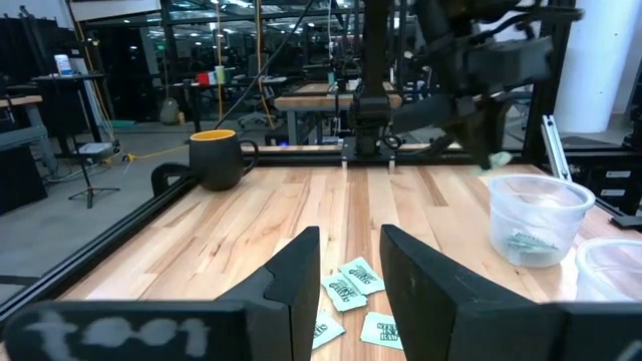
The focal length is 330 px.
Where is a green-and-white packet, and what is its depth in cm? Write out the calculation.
Pixel: (344, 295)
Opposite edges: (331, 298), (354, 285)
Apparent span = √((354 - 331)² + (298 - 285)²) = 26 px
Physical span ≈ 3.0 cm
Distance = focal length × physical span / apparent span = 330 × 3.0 / 26 = 38.1 cm
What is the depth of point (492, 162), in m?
0.37
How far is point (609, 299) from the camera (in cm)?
22.2
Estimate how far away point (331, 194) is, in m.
0.61
